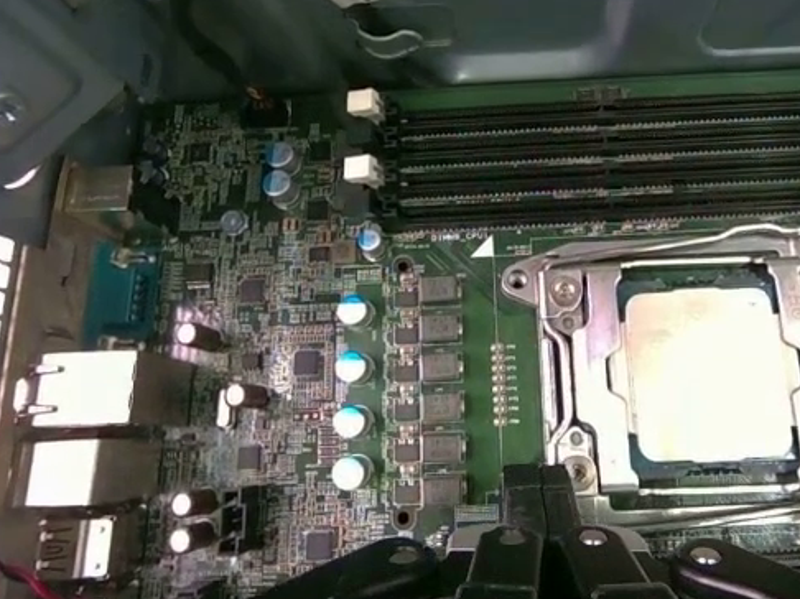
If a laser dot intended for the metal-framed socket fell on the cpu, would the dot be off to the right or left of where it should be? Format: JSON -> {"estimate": "right"}
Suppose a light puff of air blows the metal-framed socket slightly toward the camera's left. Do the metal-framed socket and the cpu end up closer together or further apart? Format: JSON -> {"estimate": "further apart"}
